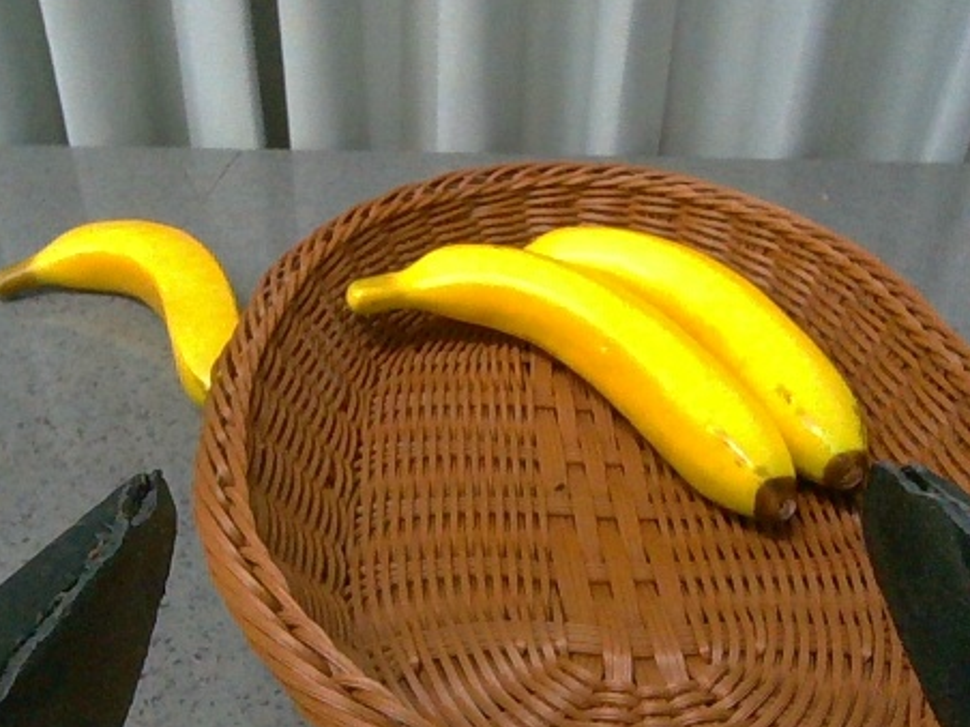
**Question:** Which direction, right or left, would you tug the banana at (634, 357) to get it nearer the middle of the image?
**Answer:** Left.

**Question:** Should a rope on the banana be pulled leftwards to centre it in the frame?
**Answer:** Yes.

